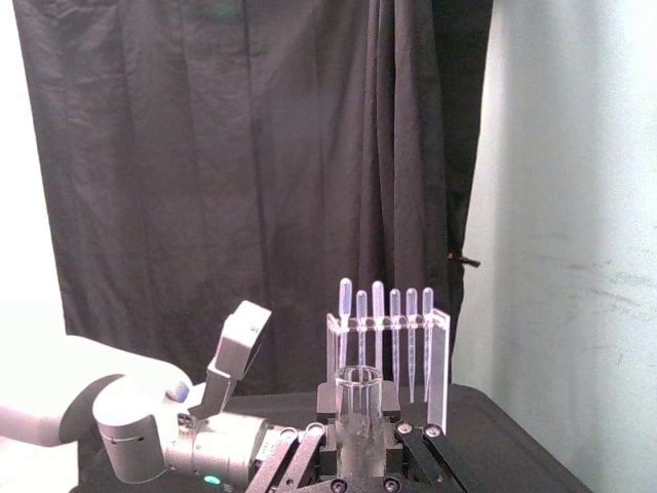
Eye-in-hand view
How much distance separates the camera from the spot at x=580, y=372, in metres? approximately 0.859 m
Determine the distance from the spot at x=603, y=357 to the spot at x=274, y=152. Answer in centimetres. approximately 94.6 cm
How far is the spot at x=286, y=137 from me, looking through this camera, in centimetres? approximately 117.2 cm
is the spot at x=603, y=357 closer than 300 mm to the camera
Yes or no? no
